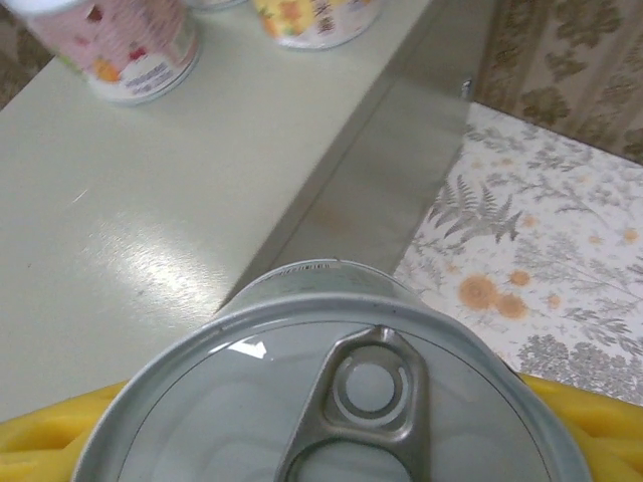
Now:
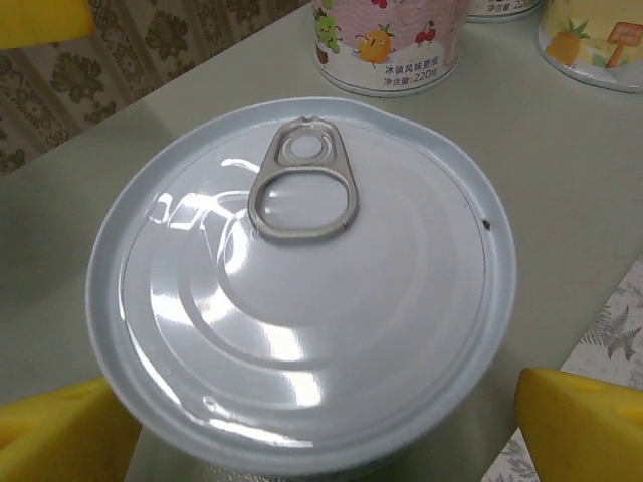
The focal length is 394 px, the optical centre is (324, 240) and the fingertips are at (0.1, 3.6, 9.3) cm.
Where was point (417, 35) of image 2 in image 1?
[129, 55]
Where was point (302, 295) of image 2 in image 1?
out of view
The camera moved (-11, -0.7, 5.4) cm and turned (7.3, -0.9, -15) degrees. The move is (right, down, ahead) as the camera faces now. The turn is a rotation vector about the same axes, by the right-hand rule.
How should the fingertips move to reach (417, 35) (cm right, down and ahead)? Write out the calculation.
Match in image 1: (129, 55)
Lens distortion: small
With the camera's turn undone = (129, 55) rotated by (-7.3, 0.9, 15) degrees = (192, 74)
Shift in x = 192 − 417 = -225 px
Pixels from centre = 192 − 324 = -132 px
Depth = (focal length × move right − pixels from centre × move ahead) ÷ shift = (394 × (-11) − (-132) × 5.4) ÷ (-225) = (-4334 − (-712.8)) ÷ (-225) = -3621.2 ÷ (-225) = 16.1 cm
Right of the camera = (x − centre x) × depth ÷ focal length = (417 − 324) × 16.1 ÷ 394 = 3.8 cm
Down from the camera = (y − centre y) × depth ÷ focal length = (35 − 240) × 16.1 ÷ 394 = -8.4 cm
From the fingertips = (right, down, depth) − fingertips = (3.8, -8.4, 16.1) − (0.1, 3.6, 9.3) = (3.7, -12.0, 6.8) cm
Between the fingers? no
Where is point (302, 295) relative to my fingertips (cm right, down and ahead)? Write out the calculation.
Match in image 1: out of view, so can't triangulate
Estimated depth ≈ 6.9 cm
Right of the camera = (x − centre x) × depth ÷ focal length = (302 − 324) × 6.9 ÷ 394 = -0.4 cm
Down from the camera = (y − centre y) × depth ÷ focal length = (295 − 240) × 6.9 ÷ 394 = 1.0 cm
From the fingertips = (right, down, depth) − fingertips = (-0.4, 1.0, 6.9) − (0.1, 3.6, 9.3) = (-0.5, -2.6, -2.4) cm
Between the fingers? no
